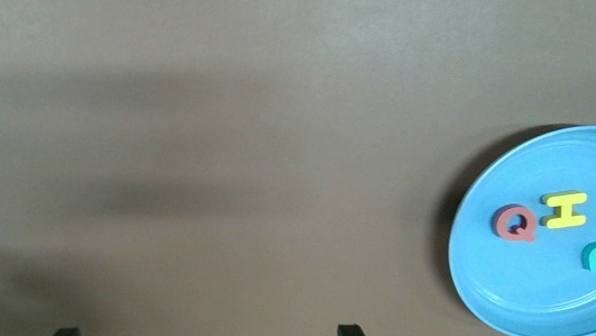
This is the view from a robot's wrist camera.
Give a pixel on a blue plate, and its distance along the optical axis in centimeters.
(506,285), 39.6 cm
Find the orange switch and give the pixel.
Not in this picture
